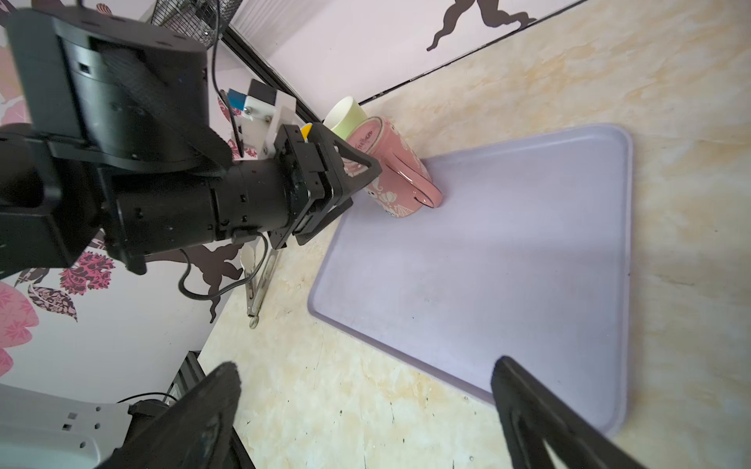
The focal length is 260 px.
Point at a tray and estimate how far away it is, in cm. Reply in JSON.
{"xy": [462, 284], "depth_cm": 29.3}
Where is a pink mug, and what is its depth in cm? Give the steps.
Pixel: (403, 189)
Edges: (356, 127), (418, 208)
Apparent span = sqrt((418 - 356)^2 + (208 - 127)^2) = 102 px
Actual span: about 14.0 cm
Distance from the camera = focal length * actual span / apparent span = 260 * 14.0 / 102 = 35.7 cm
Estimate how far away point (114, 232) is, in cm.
16.5
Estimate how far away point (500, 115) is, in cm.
38.3
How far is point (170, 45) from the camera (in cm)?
13.4
